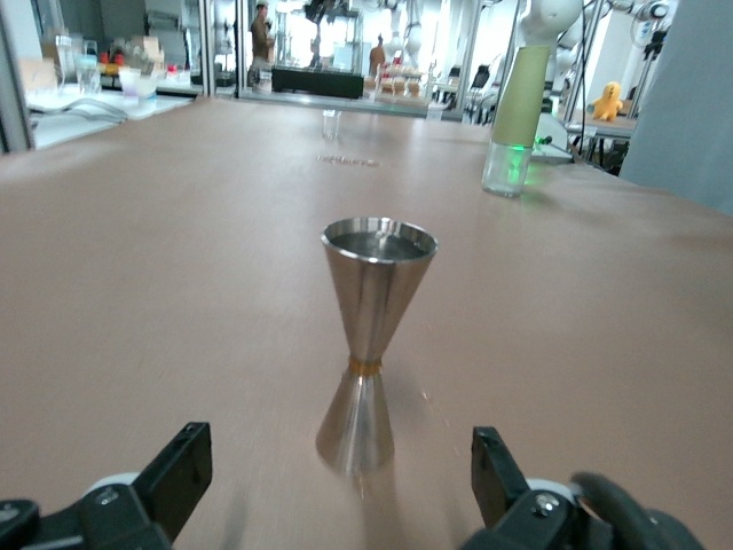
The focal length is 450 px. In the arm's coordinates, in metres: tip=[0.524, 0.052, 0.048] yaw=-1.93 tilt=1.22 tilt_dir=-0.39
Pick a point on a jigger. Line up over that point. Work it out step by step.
Jigger: at (357, 423)
Spot straight below the gripper: (336, 541)
Error right in the image ≈ 0.007 m
Error up in the image ≈ 0.052 m
Image right, in the arm's axes = (cos(yaw), sin(yaw)) = (cos(-1.93), sin(-1.93)) = (-0.352, -0.936)
Image up, in the arm's axes = (-sin(yaw), cos(yaw)) = (0.936, -0.352)
Move = error right * image right + error up * image up = 0.007 * (-0.352, -0.936) + 0.052 * (0.936, -0.352) = (0.046, -0.025) m
Target = tip + move = (0.524, 0.052) + (0.046, -0.025) = (0.570, 0.027) m
Distance to move = sqrt(0.046^2 + (-0.025)^2) = 0.052 m
Lined up before the move (within 0.02 m)? 0.052 >= 0.02, so no
